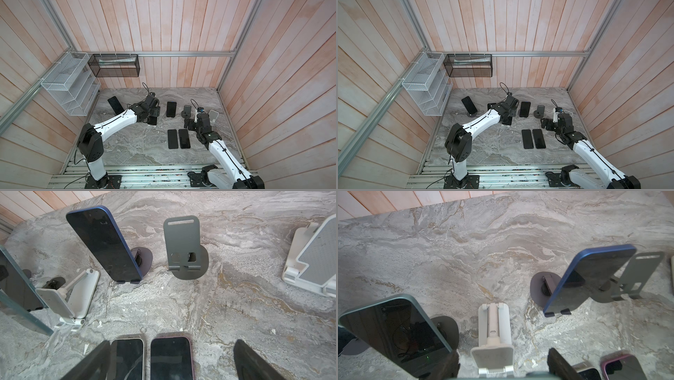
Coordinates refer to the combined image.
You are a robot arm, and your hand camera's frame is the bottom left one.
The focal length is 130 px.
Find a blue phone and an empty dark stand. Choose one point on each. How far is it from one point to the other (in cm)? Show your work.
Blue phone: pixel (105, 245), depth ≈ 21.6 cm
Empty dark stand: pixel (184, 247), depth ≈ 21.7 cm
Gap in the image plane ≈ 13.0 cm
Depth gap = 21.7 - 21.6 = 0.1 cm
Total distance = sqrt(gap in the image plane^2 + depth gap^2) = sqrt(13.0^2 + 0.1^2) = 13.0 cm
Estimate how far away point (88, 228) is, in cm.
19.6
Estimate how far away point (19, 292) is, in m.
0.288
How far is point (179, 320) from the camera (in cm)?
24.1
